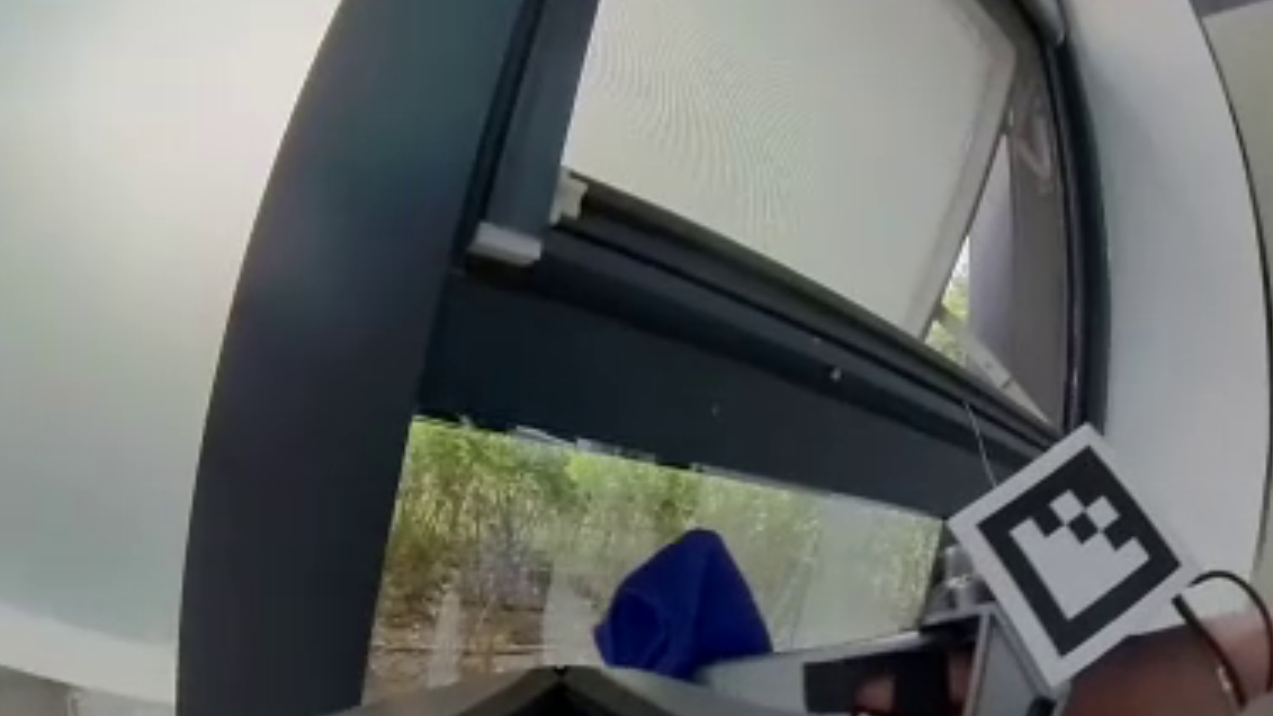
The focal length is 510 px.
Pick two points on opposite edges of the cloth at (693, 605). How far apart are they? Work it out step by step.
Physical span ≈ 7.6 cm
Edge pixels: (595, 645), (749, 583)
Span in pixels = √((749 − 595)² + (645 − 583)²) = 166 px
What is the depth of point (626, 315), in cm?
27.2
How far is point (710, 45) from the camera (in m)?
0.515
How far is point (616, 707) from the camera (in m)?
0.092
